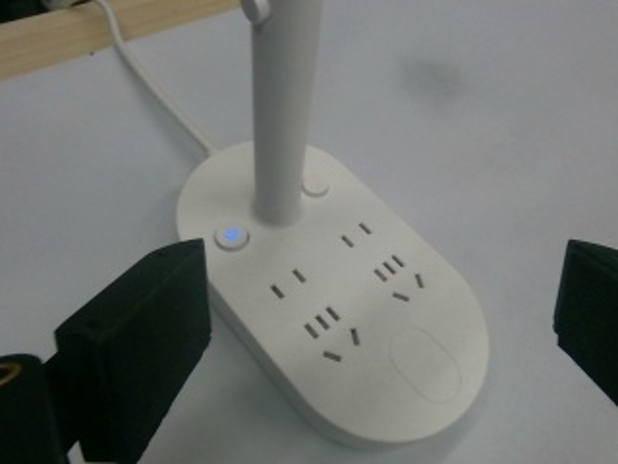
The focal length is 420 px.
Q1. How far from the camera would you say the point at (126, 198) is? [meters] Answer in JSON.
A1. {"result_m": 0.252}

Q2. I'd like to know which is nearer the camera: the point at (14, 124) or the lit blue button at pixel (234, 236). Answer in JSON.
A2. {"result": "lit blue button at pixel (234, 236)"}

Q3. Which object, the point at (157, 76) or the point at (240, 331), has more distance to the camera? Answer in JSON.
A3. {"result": "point at (157, 76)"}

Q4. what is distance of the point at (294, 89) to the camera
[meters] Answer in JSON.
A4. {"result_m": 0.145}

